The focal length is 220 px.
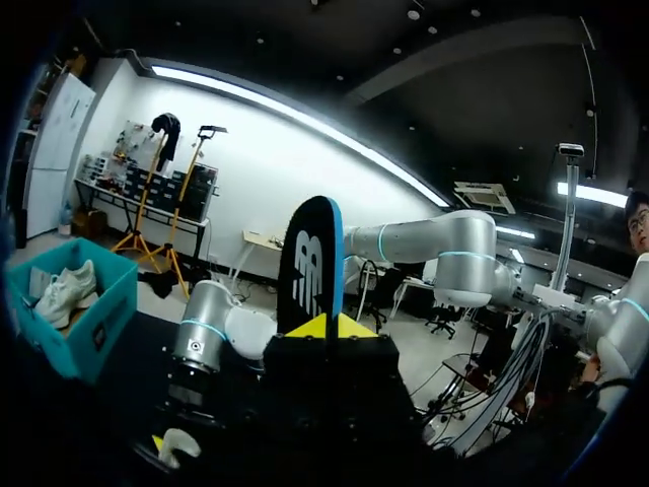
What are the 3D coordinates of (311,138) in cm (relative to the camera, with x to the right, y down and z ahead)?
(-25.8, -152.1, 298.1)

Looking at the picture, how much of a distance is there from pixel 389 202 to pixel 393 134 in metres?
1.25

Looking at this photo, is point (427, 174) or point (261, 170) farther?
point (427, 174)

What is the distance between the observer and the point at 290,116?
2749 millimetres

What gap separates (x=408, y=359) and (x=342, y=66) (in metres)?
3.90

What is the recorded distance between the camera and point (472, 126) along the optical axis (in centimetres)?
219.5

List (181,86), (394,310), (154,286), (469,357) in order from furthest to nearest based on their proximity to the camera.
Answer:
(394,310)
(181,86)
(154,286)
(469,357)

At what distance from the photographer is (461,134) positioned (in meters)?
2.49

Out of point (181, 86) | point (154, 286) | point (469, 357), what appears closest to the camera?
point (469, 357)

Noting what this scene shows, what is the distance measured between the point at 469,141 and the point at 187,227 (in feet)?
14.40

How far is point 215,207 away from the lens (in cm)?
258.8

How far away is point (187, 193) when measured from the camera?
210.1 cm

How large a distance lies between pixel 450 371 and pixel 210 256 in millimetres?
3682

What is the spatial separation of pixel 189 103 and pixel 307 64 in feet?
5.84

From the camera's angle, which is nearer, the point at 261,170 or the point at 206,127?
the point at 206,127

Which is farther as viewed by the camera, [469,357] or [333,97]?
[333,97]

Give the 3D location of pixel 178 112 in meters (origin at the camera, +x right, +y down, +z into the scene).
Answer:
(-2.104, -1.781, 2.043)

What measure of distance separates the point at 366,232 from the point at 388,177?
345.2cm

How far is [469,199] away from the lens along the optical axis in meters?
3.42

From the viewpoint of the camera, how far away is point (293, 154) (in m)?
2.91

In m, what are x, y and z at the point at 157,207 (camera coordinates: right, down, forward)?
(-2.080, -0.384, 1.962)

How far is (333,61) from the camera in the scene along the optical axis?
2092 millimetres

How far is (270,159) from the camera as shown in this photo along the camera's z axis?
9.122 feet
